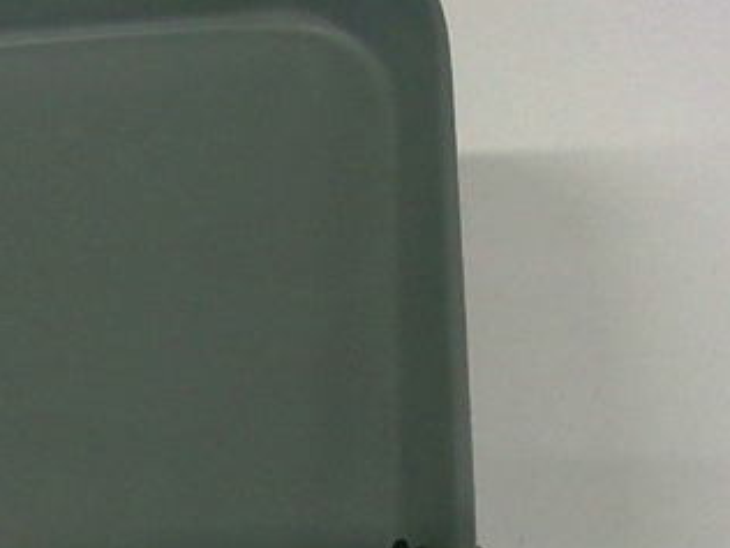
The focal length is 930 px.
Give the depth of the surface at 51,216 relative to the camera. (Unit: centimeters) 14.1
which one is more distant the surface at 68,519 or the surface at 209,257 surface at 209,257
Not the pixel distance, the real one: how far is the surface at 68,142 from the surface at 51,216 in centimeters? 1.5
